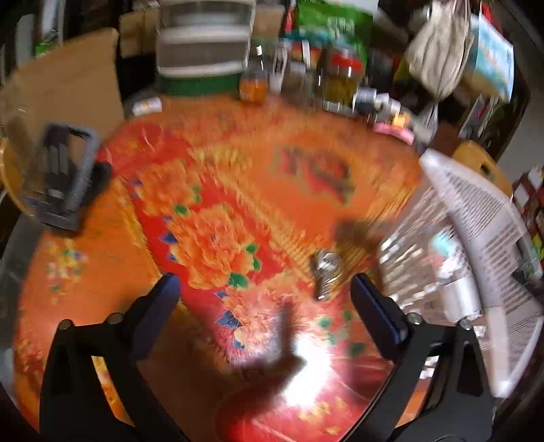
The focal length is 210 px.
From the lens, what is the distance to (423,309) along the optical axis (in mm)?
116

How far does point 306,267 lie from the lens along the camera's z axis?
0.661 ft

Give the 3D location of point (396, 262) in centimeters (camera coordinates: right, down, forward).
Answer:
(12.7, 4.8, 17.0)

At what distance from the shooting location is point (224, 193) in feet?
0.810

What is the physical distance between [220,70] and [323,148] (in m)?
0.307

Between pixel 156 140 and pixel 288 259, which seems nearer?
pixel 288 259

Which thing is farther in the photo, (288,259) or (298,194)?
(298,194)

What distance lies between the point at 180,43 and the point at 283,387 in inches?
23.22

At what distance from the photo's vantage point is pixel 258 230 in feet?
0.726

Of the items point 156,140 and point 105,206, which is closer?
point 105,206

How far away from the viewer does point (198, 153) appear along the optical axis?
0.288 metres

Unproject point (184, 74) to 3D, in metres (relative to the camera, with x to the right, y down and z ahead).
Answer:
(-0.187, -0.320, 0.375)

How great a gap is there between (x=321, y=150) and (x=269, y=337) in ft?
0.987

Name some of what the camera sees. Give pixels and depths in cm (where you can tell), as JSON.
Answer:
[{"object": "red-and-orange floral tablecloth", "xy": [211, 211], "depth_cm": 22.7}, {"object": "white perforated basket", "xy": [476, 217]}]

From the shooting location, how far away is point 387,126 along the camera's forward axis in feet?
1.467

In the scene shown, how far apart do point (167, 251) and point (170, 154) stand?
16.1 cm

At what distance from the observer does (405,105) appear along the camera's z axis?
71.9 cm

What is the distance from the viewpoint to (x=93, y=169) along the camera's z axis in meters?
0.219
